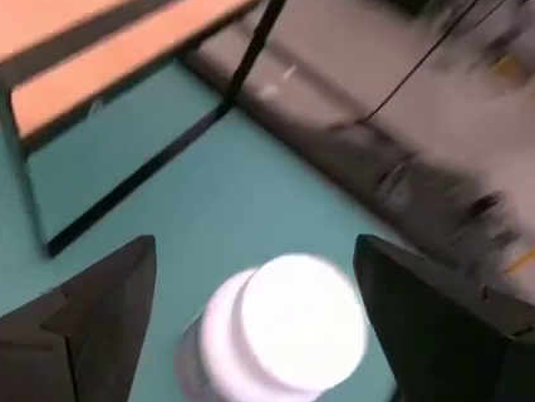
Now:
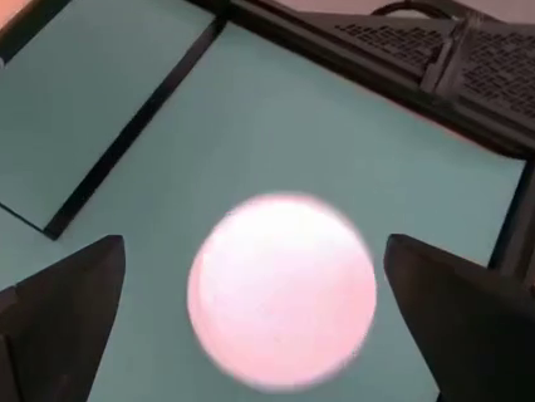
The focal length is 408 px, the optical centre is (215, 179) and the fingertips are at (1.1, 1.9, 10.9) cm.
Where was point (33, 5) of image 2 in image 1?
[132, 71]
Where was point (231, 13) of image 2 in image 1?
[237, 100]
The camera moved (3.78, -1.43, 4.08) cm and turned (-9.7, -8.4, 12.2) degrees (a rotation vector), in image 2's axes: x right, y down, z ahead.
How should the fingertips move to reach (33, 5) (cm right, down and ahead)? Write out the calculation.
Match in image 1: (132, 71)
Lens distortion: small
With the camera's turn undone = (132, 71) rotated by (9.7, 8.4, -12.2) degrees = (161, 12)
Disparity in x = 161 - 33 = 128 px
Pixels from centre = 161 - 215 = -54 px
Depth = (focal length * move right - pixels from centre * move ahead) / disparity = (408 * 3.78 - (-54) * 4.08) / 128 = (1542.24 - (-220.32)) / 128 = 1762.56 / 128 = 13.8 cm
Right of the camera = (x - centre x) * depth / focal length = (33 - 215) * 13.8 / 408 = -6.2 cm
Down from the camera = (y - centre y) * depth / focal length = (5 - 179) * 13.8 / 408 = -5.9 cm
Offset = (right, down, depth) - fingertips = (-6.2, -5.9, 13.8) - (1.1, 1.9, 10.9) = (-7.3, -7.8, 2.9) cm
Would closing now pinch that exact spot? no
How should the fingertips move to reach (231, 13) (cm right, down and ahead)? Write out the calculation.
Match in image 1: (237, 100)
Lens distortion: small
With the camera's turn undone = (237, 100) rotated by (9.7, 8.4, -12.2) degrees = (274, 14)
Disparity in x = 274 - 231 = 43 px
Pixels from centre = 274 - 215 = 59 px
Depth = (focal length * move right - pixels from centre * move ahead) / disparity = (408 * 3.78 - 59 * 4.08) / 43 = (1542.24 - 240.72) / 43 = 1301.52 / 43 = 30.3 cm
Right of the camera = (x - centre x) * depth / focal length = (231 - 215) * 30.3 / 408 = 1.2 cm
Down from the camera = (y - centre y) * depth / focal length = (13 - 179) * 30.3 / 408 = -12.3 cm
Offset = (right, down, depth) - fingertips = (1.2, -12.3, 30.3) - (1.1, 1.9, 10.9) = (0.1, -14.2, 19.4) cm
Would closing now pinch that exact spot? no
